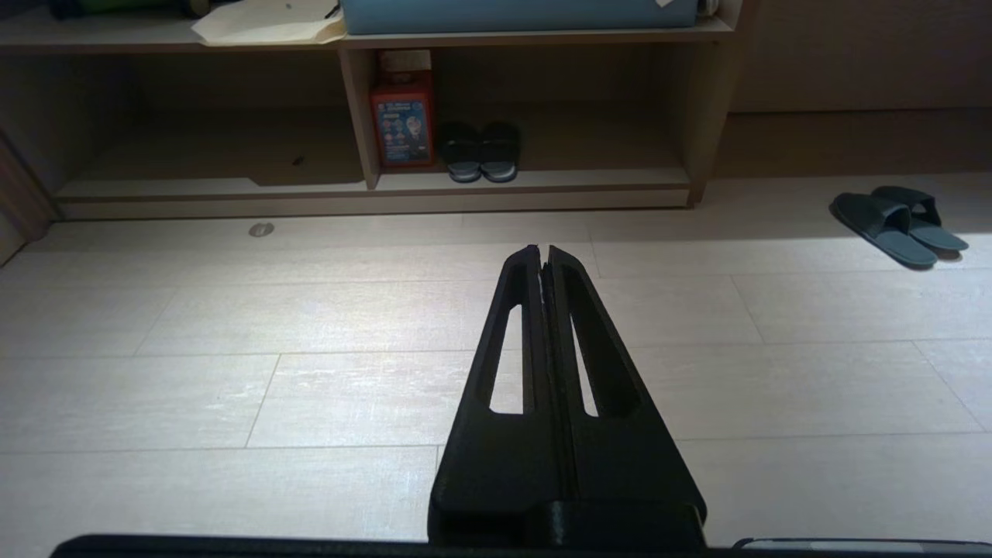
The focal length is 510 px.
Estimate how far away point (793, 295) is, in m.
1.060
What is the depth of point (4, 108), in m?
1.121
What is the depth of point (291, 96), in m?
1.577
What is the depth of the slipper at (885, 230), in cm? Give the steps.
Real size: about 10.9 cm
Edge pixels: (875, 245), (903, 204)
Size in pixels = sqrt((903 - 875)^2 + (245 - 204)^2) = 50 px
Depth = focal length * real size / size in pixels = 510 * 10.9 / 50 = 111.2 cm
